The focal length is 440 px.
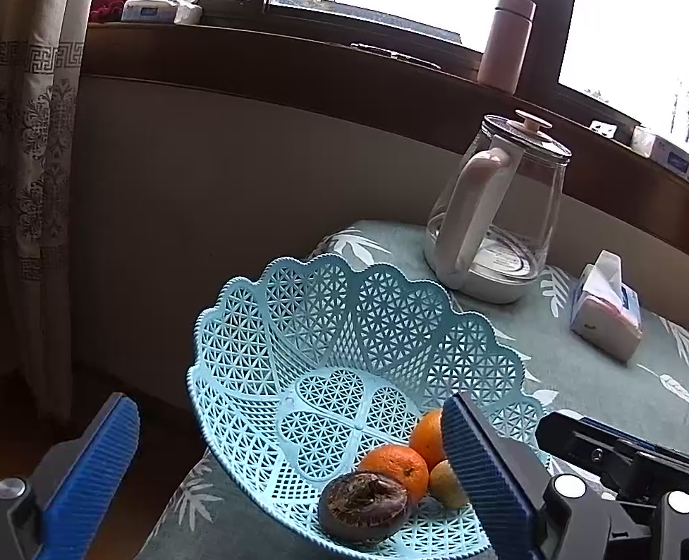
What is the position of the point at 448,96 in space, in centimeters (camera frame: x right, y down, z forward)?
(16.4, -27.6, 60.6)

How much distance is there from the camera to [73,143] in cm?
74.1

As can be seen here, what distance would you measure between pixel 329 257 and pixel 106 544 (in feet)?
2.82

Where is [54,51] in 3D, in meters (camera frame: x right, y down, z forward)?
(-0.481, -0.400, 0.545)

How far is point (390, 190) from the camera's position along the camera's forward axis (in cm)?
68.3

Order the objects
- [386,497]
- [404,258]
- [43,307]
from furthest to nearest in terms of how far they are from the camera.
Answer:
1. [43,307]
2. [404,258]
3. [386,497]

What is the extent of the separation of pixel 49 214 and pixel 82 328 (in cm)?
38.4

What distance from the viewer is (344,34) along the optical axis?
0.70 metres

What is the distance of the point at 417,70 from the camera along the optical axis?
59.8cm

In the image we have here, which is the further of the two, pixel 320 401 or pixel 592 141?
pixel 592 141

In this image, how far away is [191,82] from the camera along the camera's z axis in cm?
66.2

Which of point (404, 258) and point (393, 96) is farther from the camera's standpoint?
point (393, 96)

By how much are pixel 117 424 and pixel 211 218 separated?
2.316 feet

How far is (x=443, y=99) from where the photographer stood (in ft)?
2.00

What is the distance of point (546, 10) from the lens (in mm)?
628

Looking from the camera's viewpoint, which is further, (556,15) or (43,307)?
(43,307)

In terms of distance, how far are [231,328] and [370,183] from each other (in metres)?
0.48

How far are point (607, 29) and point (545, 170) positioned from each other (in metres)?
0.52

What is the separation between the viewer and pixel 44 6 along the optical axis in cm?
48.5

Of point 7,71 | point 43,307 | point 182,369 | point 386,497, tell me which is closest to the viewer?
point 386,497

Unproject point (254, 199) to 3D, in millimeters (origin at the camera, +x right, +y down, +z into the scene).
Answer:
(-154, -140, 729)

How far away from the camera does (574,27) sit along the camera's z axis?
0.65m

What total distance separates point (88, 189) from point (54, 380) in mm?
461
